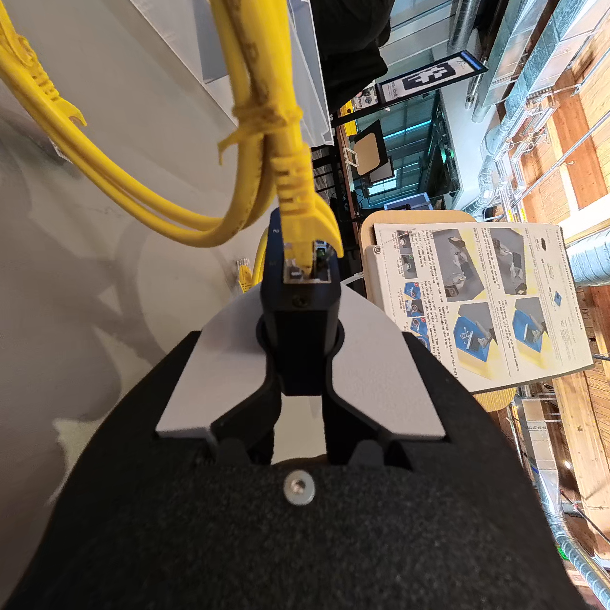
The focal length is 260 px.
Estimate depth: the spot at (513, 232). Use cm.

49.3 cm

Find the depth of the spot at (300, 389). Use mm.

97 mm

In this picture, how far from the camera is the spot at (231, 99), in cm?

27.8 cm

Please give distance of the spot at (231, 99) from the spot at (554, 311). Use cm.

62.2 cm

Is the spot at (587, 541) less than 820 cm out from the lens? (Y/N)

Y

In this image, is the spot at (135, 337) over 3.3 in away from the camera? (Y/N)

Y

